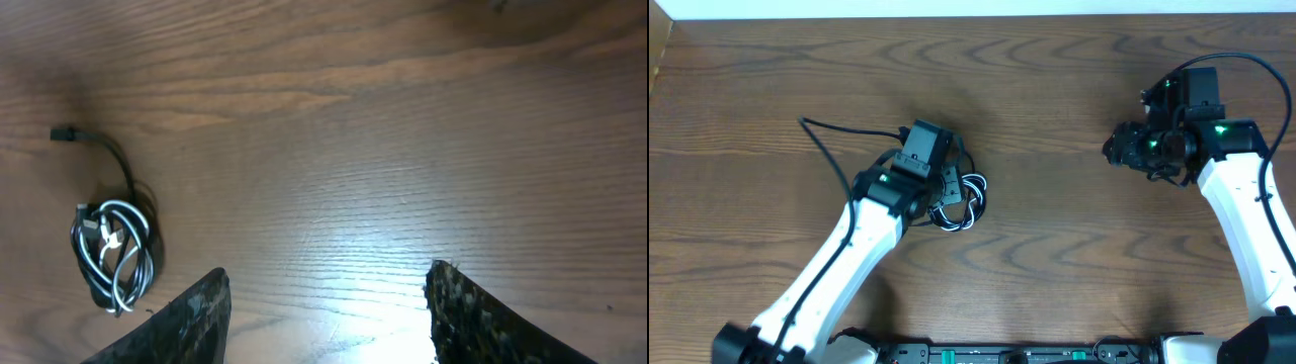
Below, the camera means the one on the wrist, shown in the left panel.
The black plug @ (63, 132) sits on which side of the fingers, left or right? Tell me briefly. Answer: Hmm, left.
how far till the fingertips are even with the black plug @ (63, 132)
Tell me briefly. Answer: Looks like 10.1in.
